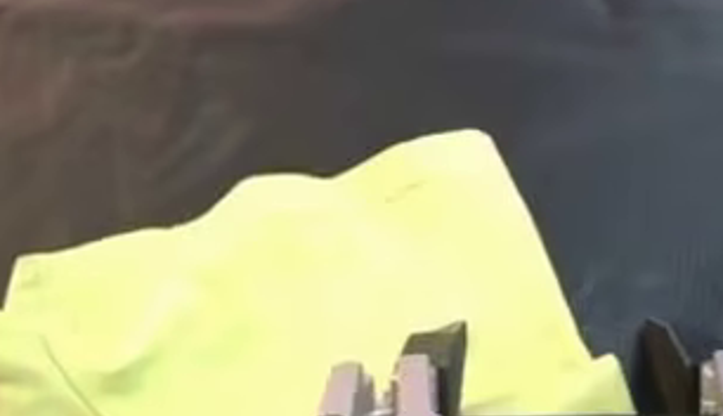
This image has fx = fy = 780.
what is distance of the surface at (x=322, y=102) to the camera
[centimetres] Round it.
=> Approximately 31 cm.
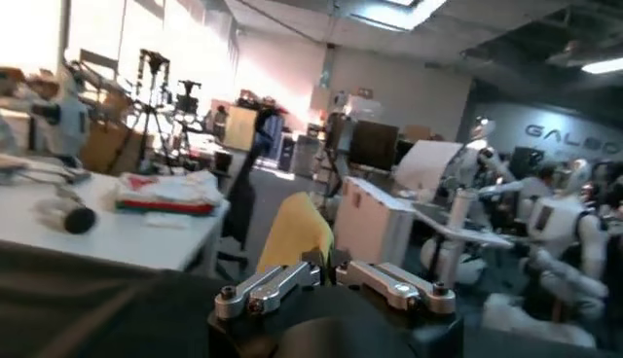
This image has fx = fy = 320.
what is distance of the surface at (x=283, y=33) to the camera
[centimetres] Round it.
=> Approximately 717 cm.
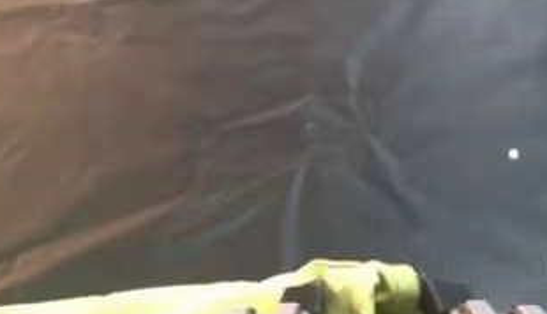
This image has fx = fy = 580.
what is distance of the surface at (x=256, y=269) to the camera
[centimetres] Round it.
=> Approximately 27 cm.
